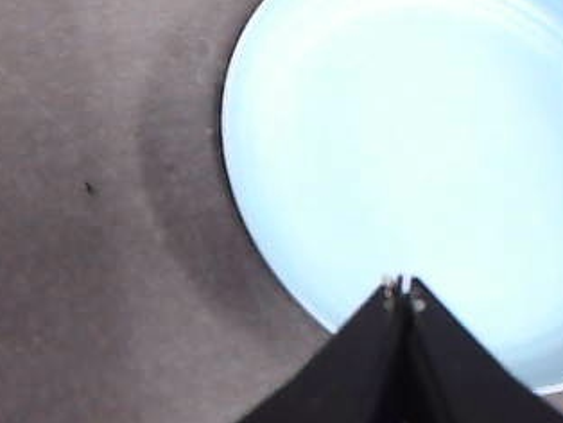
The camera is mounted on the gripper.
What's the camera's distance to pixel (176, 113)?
about 12.6 in
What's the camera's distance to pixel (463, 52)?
about 13.8 in
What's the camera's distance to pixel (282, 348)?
about 11.6 in
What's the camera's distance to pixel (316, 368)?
about 4.0 in
